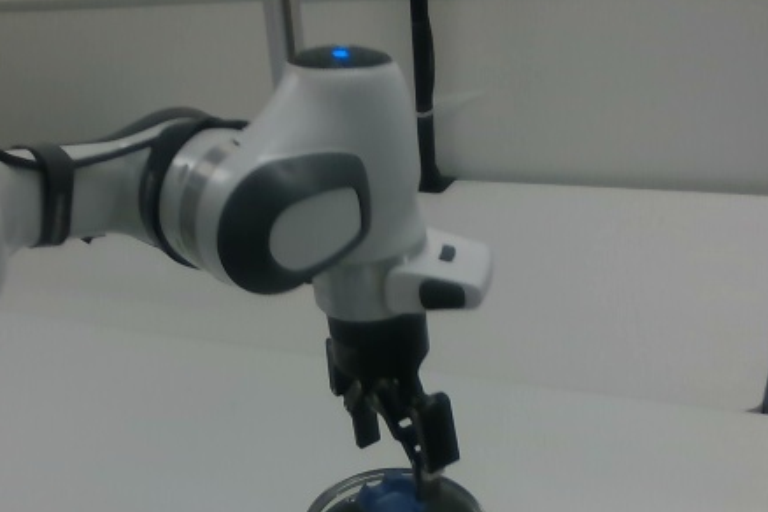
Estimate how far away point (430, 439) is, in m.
0.787
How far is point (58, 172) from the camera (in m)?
0.683
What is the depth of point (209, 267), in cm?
69.1
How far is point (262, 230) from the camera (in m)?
0.650
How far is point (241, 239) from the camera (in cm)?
65.3
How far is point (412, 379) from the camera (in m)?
0.799
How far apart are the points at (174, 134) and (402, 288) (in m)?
0.188
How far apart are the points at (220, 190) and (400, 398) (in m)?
0.233
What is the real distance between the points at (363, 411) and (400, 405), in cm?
9.7
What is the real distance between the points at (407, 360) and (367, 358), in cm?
3.0
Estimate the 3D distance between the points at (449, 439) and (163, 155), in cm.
29.4
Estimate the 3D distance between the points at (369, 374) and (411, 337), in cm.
4.2
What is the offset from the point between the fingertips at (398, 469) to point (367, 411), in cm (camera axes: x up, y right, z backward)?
4.8, -2.5, -1.5
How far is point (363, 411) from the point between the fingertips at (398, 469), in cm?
5.7
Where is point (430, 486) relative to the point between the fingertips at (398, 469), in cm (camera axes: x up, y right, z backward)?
-1.0, 1.8, 5.6
